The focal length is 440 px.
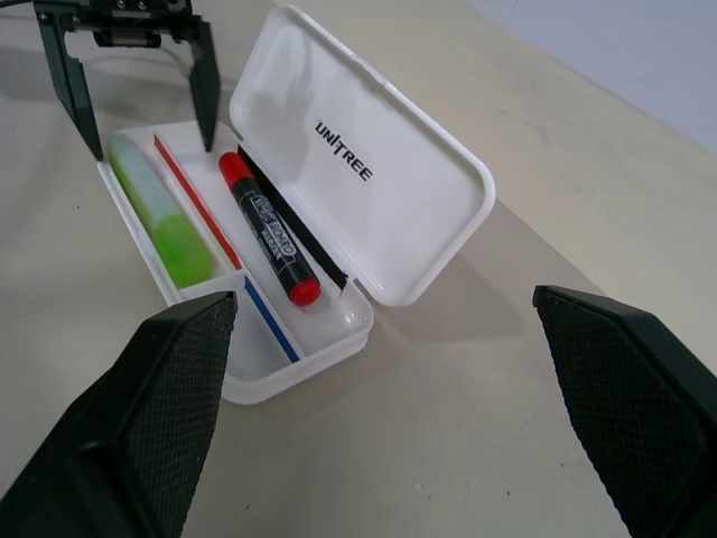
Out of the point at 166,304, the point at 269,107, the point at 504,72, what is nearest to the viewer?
the point at 166,304

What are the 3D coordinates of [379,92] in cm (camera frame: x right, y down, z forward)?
(1.4, -9.2, 22.9)

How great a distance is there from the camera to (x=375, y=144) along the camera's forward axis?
0.237 meters

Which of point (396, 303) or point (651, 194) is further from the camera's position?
point (651, 194)

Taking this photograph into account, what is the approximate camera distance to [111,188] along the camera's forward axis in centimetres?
25.2

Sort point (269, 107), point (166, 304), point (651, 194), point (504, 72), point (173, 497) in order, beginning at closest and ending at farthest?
point (173, 497) → point (166, 304) → point (269, 107) → point (651, 194) → point (504, 72)

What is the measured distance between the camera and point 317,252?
25.8 centimetres

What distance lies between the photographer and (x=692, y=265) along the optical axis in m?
0.342

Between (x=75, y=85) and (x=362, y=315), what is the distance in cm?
20.1

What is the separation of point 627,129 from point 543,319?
530 millimetres

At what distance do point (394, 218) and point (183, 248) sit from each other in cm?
11.0

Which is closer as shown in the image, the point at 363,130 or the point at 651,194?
the point at 363,130

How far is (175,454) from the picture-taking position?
0.221ft

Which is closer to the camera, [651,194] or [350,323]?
[350,323]

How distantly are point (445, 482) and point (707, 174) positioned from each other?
48.1 centimetres

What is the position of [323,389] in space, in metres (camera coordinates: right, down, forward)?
(-0.014, 0.058, 0.211)

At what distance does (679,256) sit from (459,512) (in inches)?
11.50

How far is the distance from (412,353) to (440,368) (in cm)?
1.6

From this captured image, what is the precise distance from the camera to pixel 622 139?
19.36 inches

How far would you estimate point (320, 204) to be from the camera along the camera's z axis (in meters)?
0.267

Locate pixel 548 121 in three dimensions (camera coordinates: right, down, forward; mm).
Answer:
(215, -161, 482)

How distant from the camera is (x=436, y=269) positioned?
0.217 metres

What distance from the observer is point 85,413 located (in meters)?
0.059
